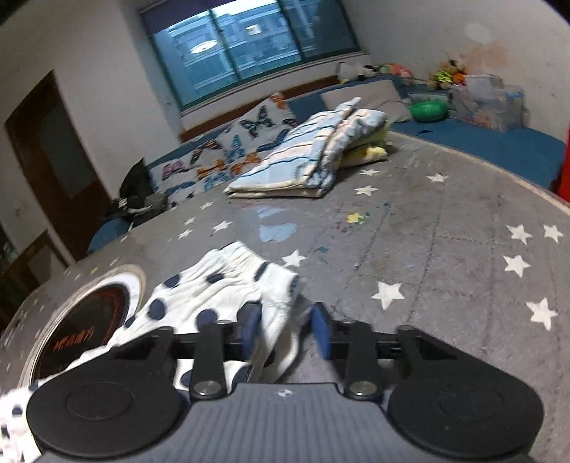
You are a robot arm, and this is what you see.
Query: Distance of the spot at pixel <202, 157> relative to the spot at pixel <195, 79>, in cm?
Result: 127.7
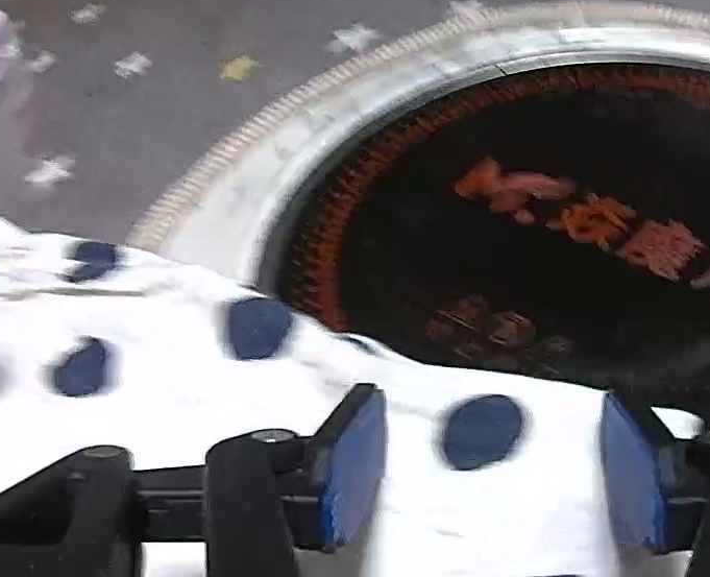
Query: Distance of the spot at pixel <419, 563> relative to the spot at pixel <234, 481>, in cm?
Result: 5.5
